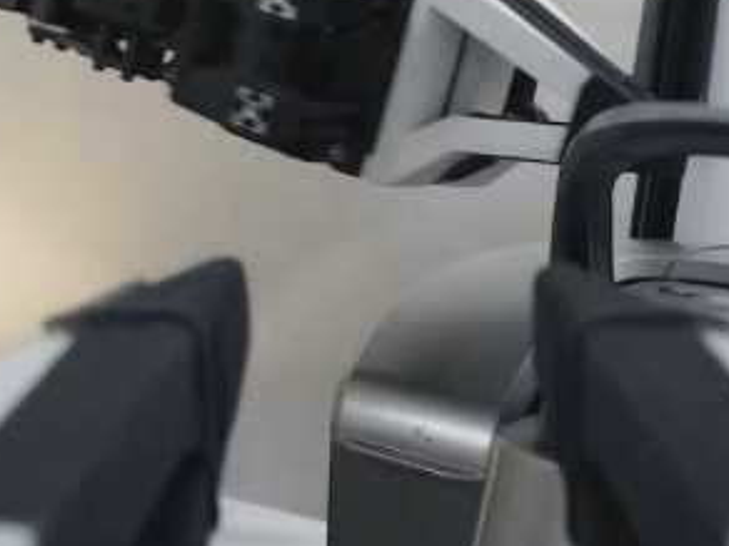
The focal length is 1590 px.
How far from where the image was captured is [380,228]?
102.0cm

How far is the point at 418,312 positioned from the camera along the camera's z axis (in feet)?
1.679

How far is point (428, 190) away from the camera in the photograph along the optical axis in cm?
100.9

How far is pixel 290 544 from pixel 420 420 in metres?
0.588

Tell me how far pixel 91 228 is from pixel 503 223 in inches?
10.56

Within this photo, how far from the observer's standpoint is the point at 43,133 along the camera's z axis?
3.361 ft

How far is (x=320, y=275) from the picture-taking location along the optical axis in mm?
1035

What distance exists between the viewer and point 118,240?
1044 millimetres

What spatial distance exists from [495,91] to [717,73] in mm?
517

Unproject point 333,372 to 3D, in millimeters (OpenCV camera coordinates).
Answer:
(-21, 66, 1055)

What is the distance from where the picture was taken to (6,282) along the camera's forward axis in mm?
1063

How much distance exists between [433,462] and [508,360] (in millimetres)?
42

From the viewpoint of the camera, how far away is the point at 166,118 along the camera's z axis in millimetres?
1013

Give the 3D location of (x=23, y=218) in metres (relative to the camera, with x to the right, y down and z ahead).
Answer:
(-0.223, -0.036, 1.045)

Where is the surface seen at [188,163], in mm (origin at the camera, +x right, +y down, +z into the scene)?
(-112, -70, 1020)

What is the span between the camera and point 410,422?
0.462 m
